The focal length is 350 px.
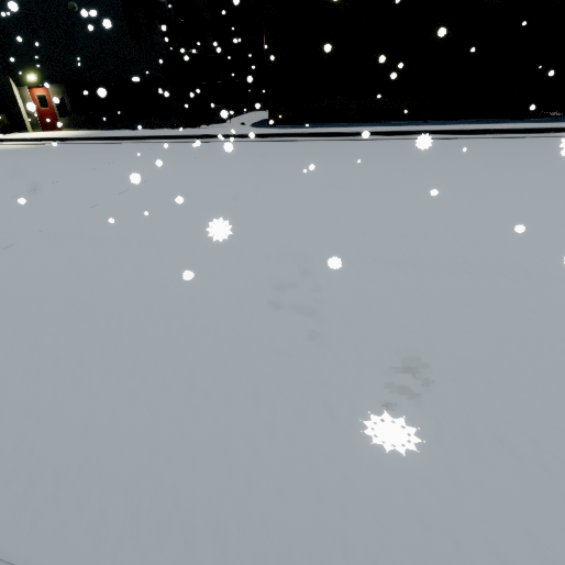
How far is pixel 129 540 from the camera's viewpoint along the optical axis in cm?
214

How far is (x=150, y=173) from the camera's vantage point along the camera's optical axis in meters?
10.7

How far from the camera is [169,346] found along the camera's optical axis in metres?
3.68

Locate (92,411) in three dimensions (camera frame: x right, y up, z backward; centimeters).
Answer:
(-165, -112, -295)

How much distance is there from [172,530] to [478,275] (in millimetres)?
4471

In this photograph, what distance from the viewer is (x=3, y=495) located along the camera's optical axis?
7.78 feet

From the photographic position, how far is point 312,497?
7.79 ft

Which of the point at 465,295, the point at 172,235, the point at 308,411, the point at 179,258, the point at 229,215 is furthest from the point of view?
the point at 229,215

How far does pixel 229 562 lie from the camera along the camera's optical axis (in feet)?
6.73

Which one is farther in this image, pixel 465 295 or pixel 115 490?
pixel 465 295

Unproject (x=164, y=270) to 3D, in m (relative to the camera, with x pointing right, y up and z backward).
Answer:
(-1.78, 0.18, -5.15)

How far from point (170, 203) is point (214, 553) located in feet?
23.3

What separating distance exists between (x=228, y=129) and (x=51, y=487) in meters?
16.8

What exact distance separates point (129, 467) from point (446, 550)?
2.13 metres

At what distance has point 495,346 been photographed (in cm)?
361

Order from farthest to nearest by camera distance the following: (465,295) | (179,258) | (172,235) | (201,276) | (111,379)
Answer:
(172,235) > (179,258) > (201,276) > (465,295) > (111,379)

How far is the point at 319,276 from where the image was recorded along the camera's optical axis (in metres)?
4.89

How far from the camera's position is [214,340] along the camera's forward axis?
12.4 feet

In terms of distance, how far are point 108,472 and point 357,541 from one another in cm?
177

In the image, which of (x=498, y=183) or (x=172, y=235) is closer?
(x=172, y=235)

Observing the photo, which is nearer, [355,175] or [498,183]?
[498,183]

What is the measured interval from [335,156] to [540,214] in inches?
251

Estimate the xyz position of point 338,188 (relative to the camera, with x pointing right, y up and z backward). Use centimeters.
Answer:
(128, 223, -840)
